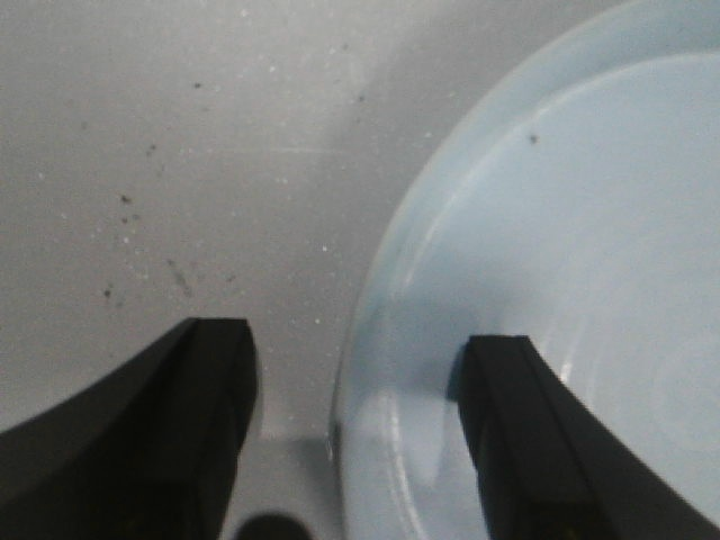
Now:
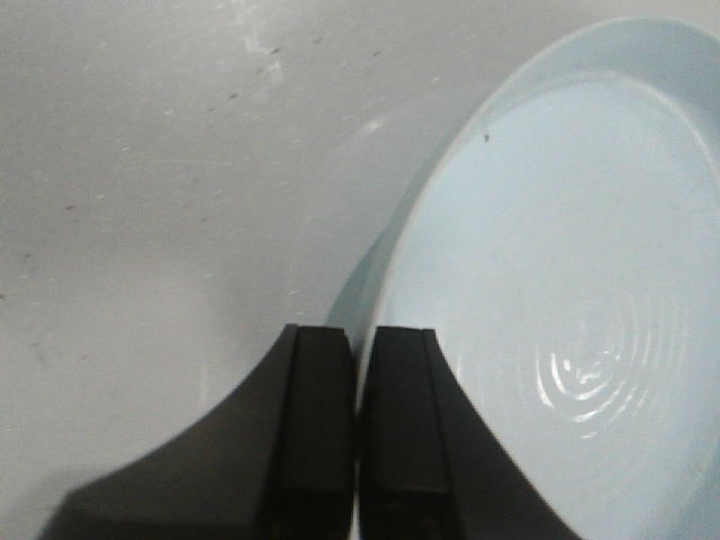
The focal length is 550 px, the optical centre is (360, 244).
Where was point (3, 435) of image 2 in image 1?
hidden
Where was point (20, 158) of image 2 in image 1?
[155, 16]
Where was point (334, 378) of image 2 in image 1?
on the gripper
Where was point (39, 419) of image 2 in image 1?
hidden
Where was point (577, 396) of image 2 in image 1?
out of view
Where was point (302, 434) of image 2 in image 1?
on the gripper
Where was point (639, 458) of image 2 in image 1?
out of view
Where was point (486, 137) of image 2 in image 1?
moved
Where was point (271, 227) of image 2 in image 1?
[468, 102]
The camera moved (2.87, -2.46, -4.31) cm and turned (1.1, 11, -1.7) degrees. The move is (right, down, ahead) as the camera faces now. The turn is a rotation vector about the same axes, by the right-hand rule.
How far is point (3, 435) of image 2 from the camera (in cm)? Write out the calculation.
In image 1: hidden, so can't triangulate
Estimated depth ≈ 15.8 cm
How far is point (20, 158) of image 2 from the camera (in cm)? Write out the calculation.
In image 1: (155, 16)
Lens distortion: small
With the camera's turn undone = (155, 16) rotated by (-1.1, -11, 1.7) degrees = (34, -1)
Parallax in y = -1 - 158 = -159 px
Pixels from centre = -1 - 244 = -245 px
Depth = (focal length × move down - pixels from centre × move ahead) / parallax = (550 × (-2.46) - (-245) × (-4.31)) / (-159) = (-1353 - 1055.95) / (-159) = -2408.95 / (-159) = 15.2 cm
